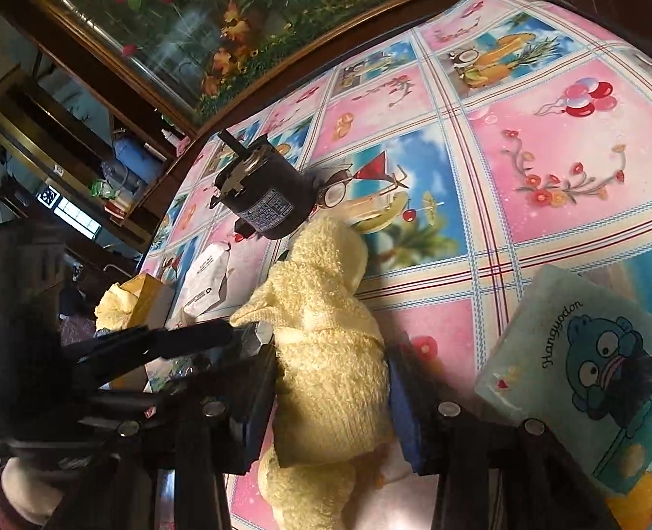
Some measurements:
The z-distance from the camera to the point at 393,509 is 3.4 inches.
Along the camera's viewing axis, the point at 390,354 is 4.2 inches out.
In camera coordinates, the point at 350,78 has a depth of 14.3 inches.
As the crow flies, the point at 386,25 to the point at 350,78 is 31.1 inches.
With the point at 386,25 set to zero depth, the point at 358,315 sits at -27.7 inches.
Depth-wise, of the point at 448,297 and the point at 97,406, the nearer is the point at 97,406.
